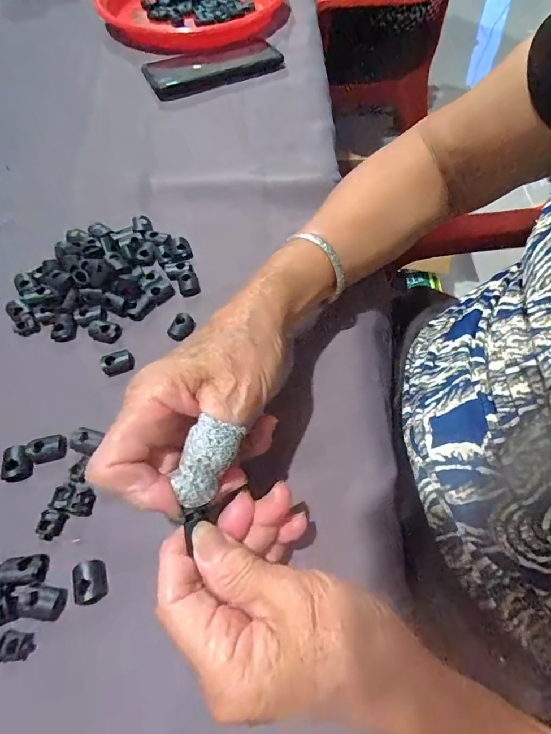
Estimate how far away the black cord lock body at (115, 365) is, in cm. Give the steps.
Endpoints: (101, 368), (134, 358)
True size: about 2.5 cm
Size in pixels = sqrt((134 - 101)^2 + (368 - 358)^2) = 34 px
Focal length: about 440 px
Depth = focal length * true size / size in pixels = 440 * 2.5 / 34 = 32.4 cm
